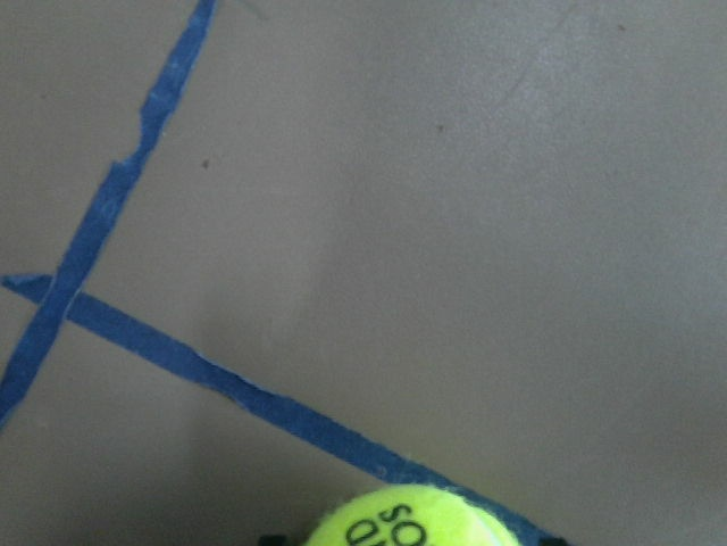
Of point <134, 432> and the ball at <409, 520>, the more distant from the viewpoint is point <134, 432>.
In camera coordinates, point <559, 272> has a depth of 16.6 centimeters.
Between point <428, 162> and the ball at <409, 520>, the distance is 10.3 centimeters.
